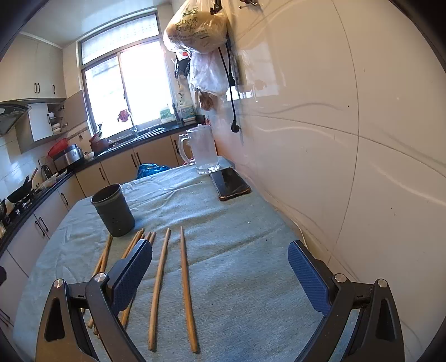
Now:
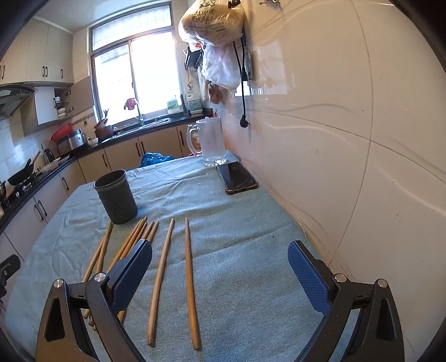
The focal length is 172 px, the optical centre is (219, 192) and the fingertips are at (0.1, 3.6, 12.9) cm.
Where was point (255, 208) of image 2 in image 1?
[248, 213]
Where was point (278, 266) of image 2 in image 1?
[271, 269]
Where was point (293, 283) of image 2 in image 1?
[286, 284]
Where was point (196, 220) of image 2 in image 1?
[191, 229]
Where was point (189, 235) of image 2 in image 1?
[184, 243]
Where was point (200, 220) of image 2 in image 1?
[194, 229]
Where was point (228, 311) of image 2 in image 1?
[224, 314]
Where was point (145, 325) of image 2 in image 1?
[146, 332]
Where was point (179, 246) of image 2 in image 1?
[176, 255]
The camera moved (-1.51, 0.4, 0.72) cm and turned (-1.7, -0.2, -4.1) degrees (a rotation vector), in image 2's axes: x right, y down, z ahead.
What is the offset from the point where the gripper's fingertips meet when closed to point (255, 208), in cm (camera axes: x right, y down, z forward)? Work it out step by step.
Same point in image 1: (248, 213)
Lens distortion: small
Corrected for the turn = (248, 213) rotated by (1.7, 0.2, 4.1) degrees = (247, 210)
Disparity in x = 247 - 255 = -8 px, too small to triangulate
Estimated depth ≈ 33.6 cm
Right of the camera = (x - centre x) × depth / focal length = (255 - 219) × 33.6 / 172 = 7.0 cm
Down from the camera = (y - centre y) × depth / focal length = (208 - 192) × 33.6 / 172 = 3.1 cm
From the fingertips = (right, down, depth) - fingertips = (7.0, 3.1, 33.6) - (0.1, 3.6, 12.9) = (6.9, -0.5, 20.7) cm
Between the fingers? no
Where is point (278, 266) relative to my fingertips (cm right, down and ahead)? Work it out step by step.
Same point in image 1: (271, 269)
Lens distortion: too large to triangulate
Estimated depth ≈ 21.2 cm
Right of the camera ≈ 8.2 cm
Down from the camera ≈ 10.3 cm
From the fingertips = (right, down, depth) - fingertips = (8.2, 10.3, 21.2) - (0.1, 3.6, 12.9) = (8.1, 6.7, 8.3) cm
Between the fingers? no
